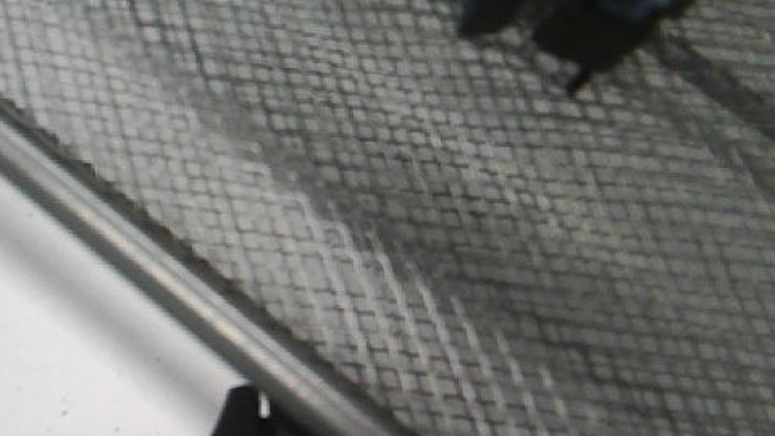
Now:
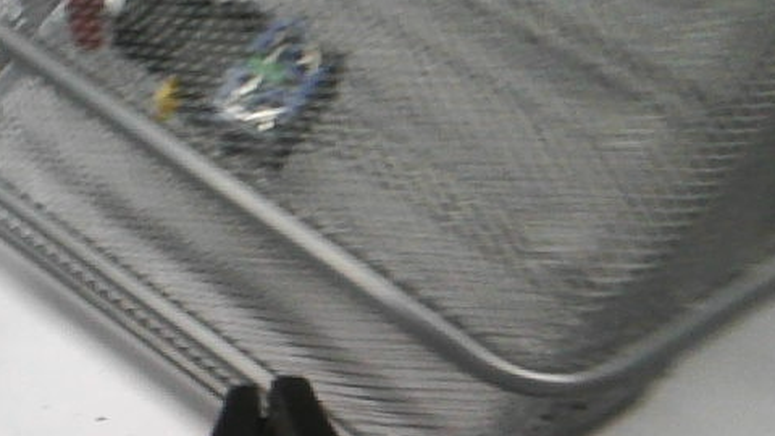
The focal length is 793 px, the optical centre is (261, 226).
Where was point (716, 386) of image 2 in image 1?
out of view
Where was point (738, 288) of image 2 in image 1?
out of view
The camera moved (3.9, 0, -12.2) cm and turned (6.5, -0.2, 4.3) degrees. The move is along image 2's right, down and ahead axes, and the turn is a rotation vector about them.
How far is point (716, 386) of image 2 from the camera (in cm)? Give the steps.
In image 1: out of view, so can't triangulate
Depth by eye: about 29.8 cm
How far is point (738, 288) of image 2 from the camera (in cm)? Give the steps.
In image 1: out of view, so can't triangulate
Depth by eye: about 17.2 cm
